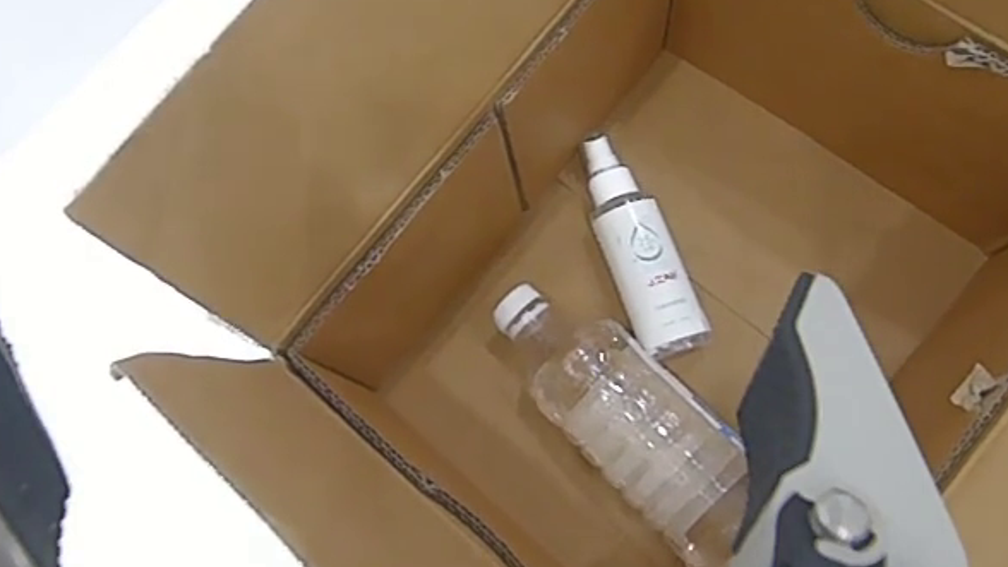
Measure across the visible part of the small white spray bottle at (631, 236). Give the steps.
True size ≈ 13.6 cm
Opposite edges: (589, 138), (682, 352)
Apparent size = √((682 - 589)² + (352 - 138)²) = 233 px
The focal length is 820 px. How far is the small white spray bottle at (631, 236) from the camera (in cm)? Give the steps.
Depth = focal length · true size / apparent size = 820 · 13.6 / 233 = 47.9 cm
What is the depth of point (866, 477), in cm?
9.2
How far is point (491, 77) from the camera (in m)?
0.372
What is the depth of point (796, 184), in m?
0.486
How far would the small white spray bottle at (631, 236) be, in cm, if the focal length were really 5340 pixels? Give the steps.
Depth = focal length · true size / apparent size = 5340 · 13.6 / 233 = 311.7 cm
